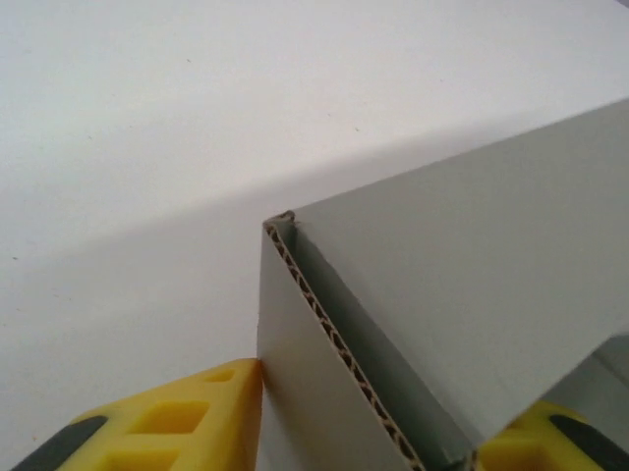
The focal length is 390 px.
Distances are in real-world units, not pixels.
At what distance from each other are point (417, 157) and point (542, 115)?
142 millimetres

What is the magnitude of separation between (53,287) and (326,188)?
5.15 inches

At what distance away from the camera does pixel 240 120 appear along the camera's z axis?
0.727 ft

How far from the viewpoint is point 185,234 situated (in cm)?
17.2

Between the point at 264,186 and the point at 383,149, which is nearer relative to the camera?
the point at 264,186

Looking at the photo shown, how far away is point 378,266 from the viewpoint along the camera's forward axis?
7.2cm

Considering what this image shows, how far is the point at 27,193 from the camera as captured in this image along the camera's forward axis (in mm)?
165

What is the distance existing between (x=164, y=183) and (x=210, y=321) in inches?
2.94

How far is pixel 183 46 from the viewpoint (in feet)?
0.82

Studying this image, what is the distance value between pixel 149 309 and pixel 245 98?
14.2 cm

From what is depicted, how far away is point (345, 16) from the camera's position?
32.4cm

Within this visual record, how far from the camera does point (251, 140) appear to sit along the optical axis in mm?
214

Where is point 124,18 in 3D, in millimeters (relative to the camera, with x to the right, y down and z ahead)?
(-124, -144, 253)

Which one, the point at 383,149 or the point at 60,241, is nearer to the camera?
the point at 60,241

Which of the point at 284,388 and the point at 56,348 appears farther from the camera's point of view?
the point at 56,348

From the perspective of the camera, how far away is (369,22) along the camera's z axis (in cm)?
32.7

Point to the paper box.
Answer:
[472,294]

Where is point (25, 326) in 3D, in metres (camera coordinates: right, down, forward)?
(-0.102, 0.032, 0.136)
